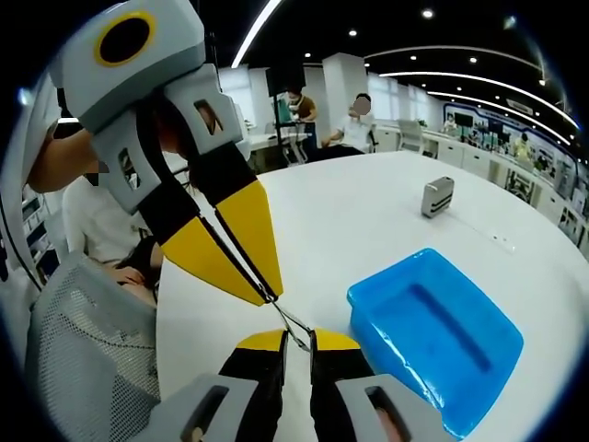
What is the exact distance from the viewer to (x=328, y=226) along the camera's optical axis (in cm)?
35.3

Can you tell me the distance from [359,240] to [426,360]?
214 millimetres

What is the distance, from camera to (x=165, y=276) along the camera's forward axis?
0.277m

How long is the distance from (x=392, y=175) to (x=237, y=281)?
640mm

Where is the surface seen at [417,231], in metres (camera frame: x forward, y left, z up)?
(0.310, -0.222, 0.003)

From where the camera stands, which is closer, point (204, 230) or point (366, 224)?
point (204, 230)

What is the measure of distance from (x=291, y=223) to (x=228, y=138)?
0.303 metres

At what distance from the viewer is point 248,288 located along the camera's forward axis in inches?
3.13

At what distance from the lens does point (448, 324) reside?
149mm

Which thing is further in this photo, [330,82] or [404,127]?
[330,82]

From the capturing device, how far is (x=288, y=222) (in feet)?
1.256

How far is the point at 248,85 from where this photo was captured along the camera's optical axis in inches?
116.04

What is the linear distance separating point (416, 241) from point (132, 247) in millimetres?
992

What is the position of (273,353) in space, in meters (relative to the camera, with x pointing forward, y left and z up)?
(0.075, 0.010, -0.054)

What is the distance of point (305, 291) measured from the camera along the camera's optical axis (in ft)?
0.775

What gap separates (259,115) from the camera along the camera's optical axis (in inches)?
130.14

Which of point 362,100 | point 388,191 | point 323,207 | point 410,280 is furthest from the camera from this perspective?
point 362,100

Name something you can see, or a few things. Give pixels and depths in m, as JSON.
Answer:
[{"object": "blue container", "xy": [433, 336], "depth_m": 0.149}, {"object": "small grey metal block", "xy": [437, 195], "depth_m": 0.316}]
